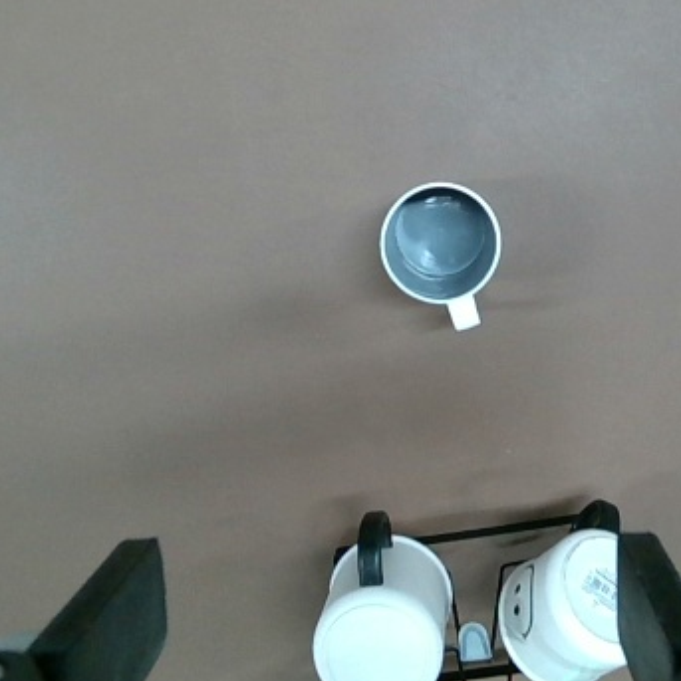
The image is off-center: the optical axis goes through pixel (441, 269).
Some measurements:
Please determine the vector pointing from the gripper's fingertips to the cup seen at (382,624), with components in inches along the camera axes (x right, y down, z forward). (-1.1, 7.0, 13.7)
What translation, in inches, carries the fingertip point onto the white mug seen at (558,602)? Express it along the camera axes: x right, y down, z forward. (3.5, 6.4, 13.6)
